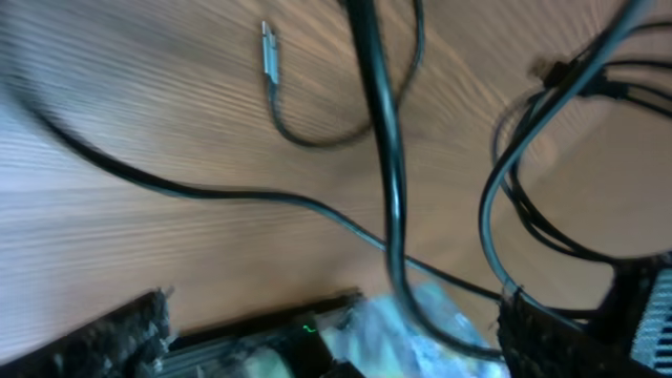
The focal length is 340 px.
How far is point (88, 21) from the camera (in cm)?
13.9
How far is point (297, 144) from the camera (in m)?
0.26
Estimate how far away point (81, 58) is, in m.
0.15
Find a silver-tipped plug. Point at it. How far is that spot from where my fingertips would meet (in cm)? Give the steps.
Where the fingertips would meet: at (333, 310), depth ≈ 9.5 cm
Silver-tipped plug: at (269, 40), depth ≈ 18.7 cm
Forward = object depth - fingertip depth = 18.7 - 9.5 = 9.2 cm
Right of the fingertips ≈ -3.6 cm
Down from the fingertips ≈ -11.6 cm
Straight-line distance = √(forward² + right² + down²) = √(9.2² + (-3.6)² + (-11.6)²) = 15.2 cm
